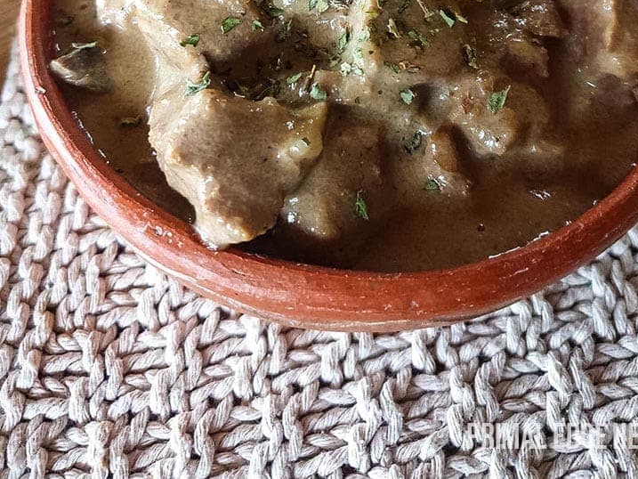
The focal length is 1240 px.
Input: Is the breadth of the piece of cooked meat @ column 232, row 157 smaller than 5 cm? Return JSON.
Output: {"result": true}
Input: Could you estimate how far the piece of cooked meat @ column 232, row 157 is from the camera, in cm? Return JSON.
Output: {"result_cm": 23.3}
